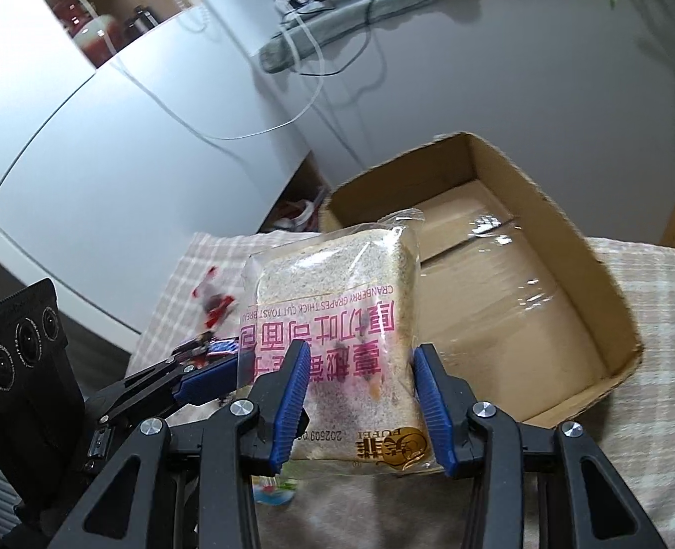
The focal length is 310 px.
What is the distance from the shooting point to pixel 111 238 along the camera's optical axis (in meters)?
0.429

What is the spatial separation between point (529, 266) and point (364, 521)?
0.240 m

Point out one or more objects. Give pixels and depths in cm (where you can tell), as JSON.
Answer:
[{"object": "open cardboard box", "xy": [532, 275], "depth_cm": 21.2}, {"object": "checked cloth", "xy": [670, 307]}]

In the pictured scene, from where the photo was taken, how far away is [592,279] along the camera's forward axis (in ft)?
0.483

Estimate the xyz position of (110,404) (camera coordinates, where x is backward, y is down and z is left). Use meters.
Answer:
(-0.129, 0.074, 0.131)

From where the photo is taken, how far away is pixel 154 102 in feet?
1.453

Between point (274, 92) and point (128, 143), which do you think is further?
point (274, 92)

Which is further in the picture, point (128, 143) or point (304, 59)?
point (304, 59)

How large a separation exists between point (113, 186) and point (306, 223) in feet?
1.706

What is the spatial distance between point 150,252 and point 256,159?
0.322 meters

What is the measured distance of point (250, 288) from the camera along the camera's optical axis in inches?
6.10

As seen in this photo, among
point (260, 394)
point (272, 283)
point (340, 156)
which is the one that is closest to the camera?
point (260, 394)

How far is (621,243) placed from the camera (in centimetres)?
18.0

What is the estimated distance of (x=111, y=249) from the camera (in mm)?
431

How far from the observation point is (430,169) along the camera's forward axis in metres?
0.289

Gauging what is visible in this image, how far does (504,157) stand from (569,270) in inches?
4.17

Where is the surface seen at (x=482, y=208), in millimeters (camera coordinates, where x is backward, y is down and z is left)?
(-269, -64, -139)

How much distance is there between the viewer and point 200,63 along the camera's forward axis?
493 mm
